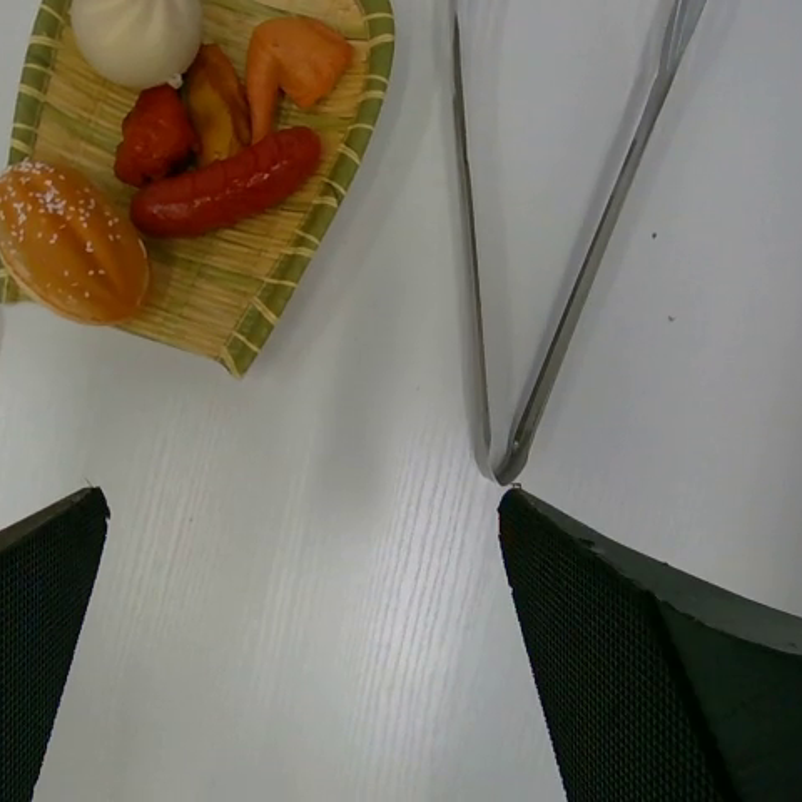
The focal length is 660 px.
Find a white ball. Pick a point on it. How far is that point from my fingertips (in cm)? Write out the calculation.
Where the fingertips would meet: pixel (297, 495), depth ≈ 14.9 cm
White ball: pixel (134, 34), depth ≈ 28.4 cm
Forward = object depth − fingertip depth = 28.4 − 14.9 = 13.5 cm
Right of the fingertips ≈ -7.5 cm
Down from the fingertips ≈ -18.3 cm
Distance = √(forward² + right² + down²) = √(13.5² + (-7.5)² + (-18.3)²) = 23.9 cm
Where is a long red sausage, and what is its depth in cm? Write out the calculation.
Location: (226, 182)
Edge pixels: (218, 161), (242, 219)
Apparent size = √((242 − 218)² + (219 − 161)²) = 63 px
True size ≈ 2.8 cm
Distance from the camera = focal length × true size / apparent size = 660 × 2.8 / 63 = 29.3 cm
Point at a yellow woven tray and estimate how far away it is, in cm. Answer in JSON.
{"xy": [283, 301], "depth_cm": 30.2}
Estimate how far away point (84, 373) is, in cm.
33.6
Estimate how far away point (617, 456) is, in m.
0.328
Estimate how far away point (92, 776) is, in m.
0.333
